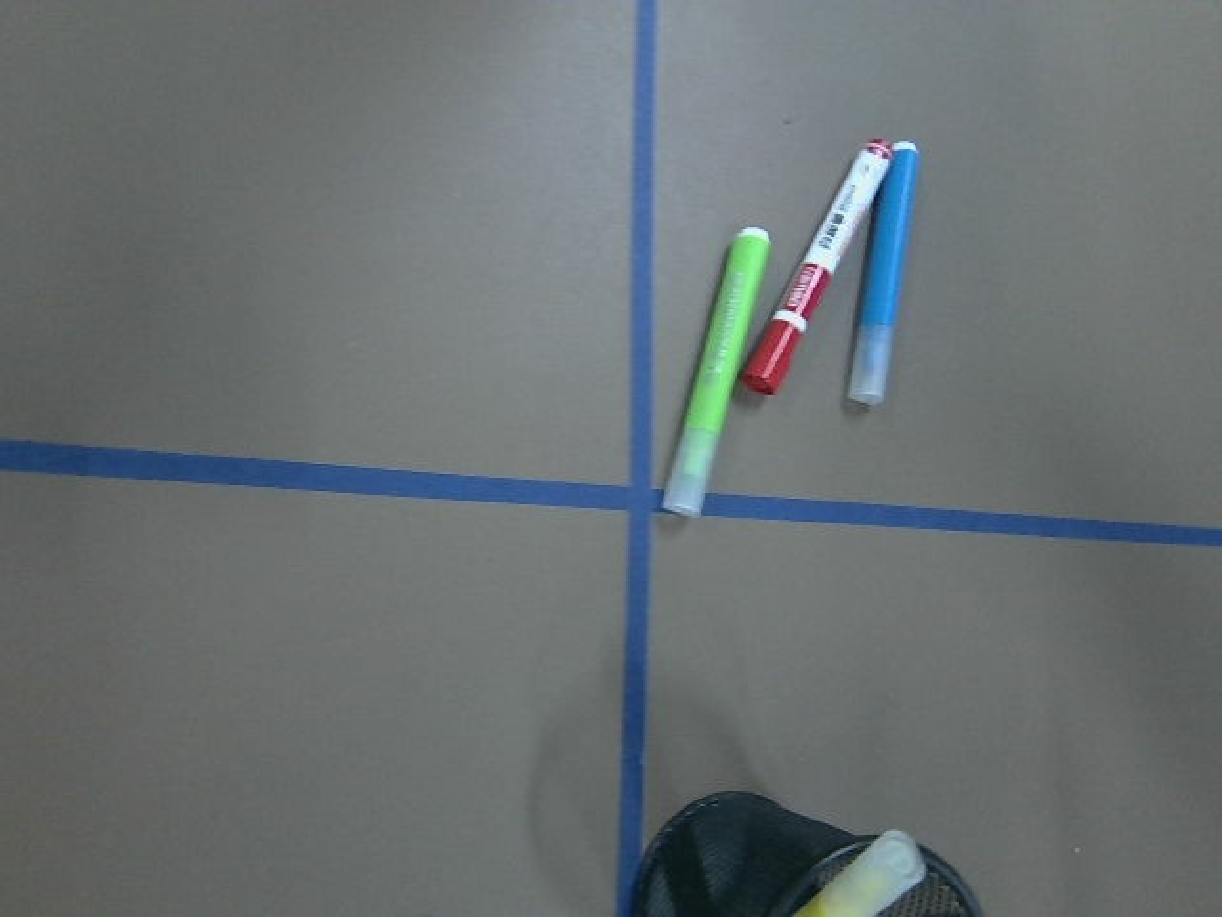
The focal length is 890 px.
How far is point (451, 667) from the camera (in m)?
0.33
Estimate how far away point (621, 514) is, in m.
0.36
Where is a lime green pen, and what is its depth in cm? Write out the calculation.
Pixel: (749, 253)
Opposite edges: (679, 514), (756, 228)
Span in pixels = √((756 − 679)² + (514 − 228)²) = 296 px
Real span ≈ 13.4 cm
Depth = focal length × real span / span in pixels = 890 × 13.4 / 296 = 40.3 cm
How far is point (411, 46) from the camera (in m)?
0.36
